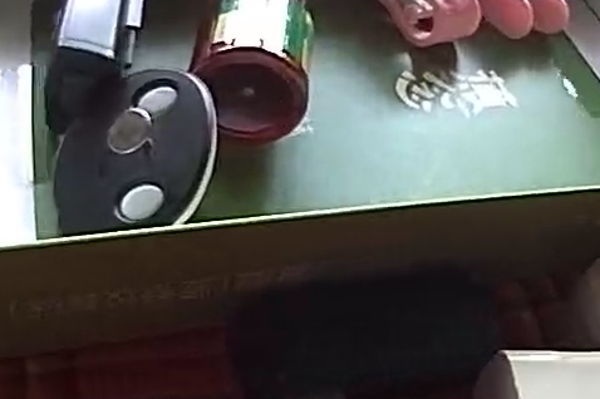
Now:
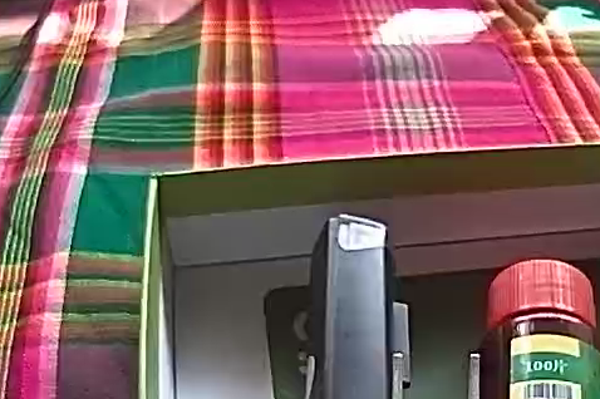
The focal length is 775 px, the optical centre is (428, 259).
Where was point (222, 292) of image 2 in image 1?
out of view
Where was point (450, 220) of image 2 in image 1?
out of view
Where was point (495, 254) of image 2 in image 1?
out of view
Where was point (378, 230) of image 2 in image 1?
out of view
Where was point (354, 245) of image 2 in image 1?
out of view
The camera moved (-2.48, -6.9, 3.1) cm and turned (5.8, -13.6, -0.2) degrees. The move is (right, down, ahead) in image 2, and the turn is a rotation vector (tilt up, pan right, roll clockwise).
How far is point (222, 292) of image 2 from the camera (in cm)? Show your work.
Match in image 1: out of view, so can't triangulate
Depth by eye ≈ 20.9 cm
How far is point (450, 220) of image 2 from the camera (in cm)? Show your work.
Match in image 1: out of view, so can't triangulate
Depth by eye ≈ 22.0 cm
